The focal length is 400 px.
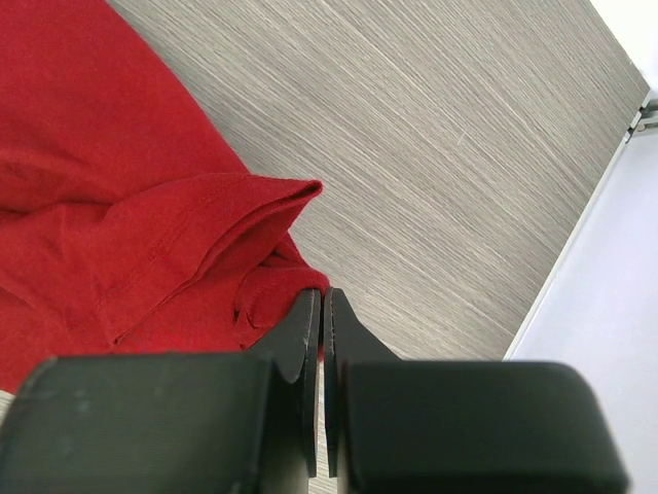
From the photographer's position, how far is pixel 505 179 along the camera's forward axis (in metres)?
0.39

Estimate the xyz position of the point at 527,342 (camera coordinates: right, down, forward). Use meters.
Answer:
(0.233, 0.113, 0.473)

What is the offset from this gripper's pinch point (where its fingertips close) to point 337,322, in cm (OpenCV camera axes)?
(0.5, 0.2, -4.5)

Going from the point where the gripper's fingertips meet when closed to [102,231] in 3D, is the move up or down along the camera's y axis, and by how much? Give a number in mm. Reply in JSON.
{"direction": "up", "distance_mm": 27}

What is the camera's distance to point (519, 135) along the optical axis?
1.268 ft

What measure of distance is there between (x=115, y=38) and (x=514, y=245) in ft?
1.23

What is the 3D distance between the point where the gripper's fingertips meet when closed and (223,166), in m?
0.14

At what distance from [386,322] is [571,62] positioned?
1.056 ft

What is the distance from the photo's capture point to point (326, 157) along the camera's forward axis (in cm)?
31.6

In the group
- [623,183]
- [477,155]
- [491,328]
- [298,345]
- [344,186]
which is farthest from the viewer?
[623,183]

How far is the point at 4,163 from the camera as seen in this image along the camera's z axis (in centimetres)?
21.9

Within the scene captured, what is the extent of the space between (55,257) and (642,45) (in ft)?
1.91

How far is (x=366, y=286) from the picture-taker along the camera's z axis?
34.4 centimetres

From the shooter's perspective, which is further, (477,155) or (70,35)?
(477,155)

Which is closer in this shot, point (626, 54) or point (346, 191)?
point (346, 191)

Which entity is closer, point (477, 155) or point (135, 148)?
point (135, 148)

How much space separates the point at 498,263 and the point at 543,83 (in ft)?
0.60

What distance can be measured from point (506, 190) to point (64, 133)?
14.23 inches

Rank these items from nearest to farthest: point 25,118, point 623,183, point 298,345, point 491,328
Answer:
point 298,345 < point 25,118 < point 491,328 < point 623,183

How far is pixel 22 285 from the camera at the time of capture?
23.1 centimetres

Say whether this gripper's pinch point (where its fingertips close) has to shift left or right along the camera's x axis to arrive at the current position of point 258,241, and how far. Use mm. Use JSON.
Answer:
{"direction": "left", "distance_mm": 33}

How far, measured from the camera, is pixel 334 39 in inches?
12.09

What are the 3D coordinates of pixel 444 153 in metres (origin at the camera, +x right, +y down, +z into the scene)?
(0.101, -0.082, 0.357)

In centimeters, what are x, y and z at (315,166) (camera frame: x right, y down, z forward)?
(-1.2, -6.3, 31.4)

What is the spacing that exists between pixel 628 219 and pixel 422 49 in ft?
1.06

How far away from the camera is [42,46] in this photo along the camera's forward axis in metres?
0.23

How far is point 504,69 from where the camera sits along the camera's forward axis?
0.37m
